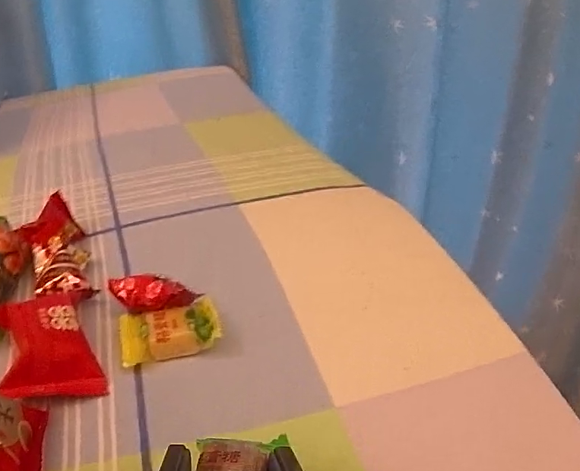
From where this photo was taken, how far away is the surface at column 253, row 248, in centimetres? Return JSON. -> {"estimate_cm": 31.9}
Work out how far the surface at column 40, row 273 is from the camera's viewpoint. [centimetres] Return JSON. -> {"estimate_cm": 28.0}
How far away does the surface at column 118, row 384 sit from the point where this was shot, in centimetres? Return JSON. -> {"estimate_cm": 22.8}
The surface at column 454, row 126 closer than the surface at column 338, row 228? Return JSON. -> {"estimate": false}
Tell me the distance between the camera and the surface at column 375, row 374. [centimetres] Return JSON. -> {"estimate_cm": 23.4}
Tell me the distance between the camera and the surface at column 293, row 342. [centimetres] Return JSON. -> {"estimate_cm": 25.2}
